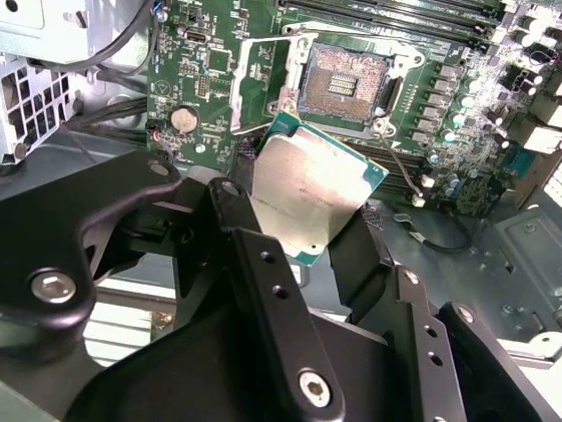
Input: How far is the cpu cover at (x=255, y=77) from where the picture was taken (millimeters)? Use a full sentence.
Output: From where the picture was taken, the cpu cover at (x=255, y=77) is about 294 millimeters away.
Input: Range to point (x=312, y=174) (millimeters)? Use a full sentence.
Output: The distance between the lens and point (x=312, y=174) is 145 millimeters.
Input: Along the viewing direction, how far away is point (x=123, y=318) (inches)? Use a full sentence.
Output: Point (x=123, y=318) appears at a camera distance of 19.4 inches.
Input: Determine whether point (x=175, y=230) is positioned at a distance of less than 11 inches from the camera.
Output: yes
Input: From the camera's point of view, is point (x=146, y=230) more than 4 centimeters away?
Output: yes
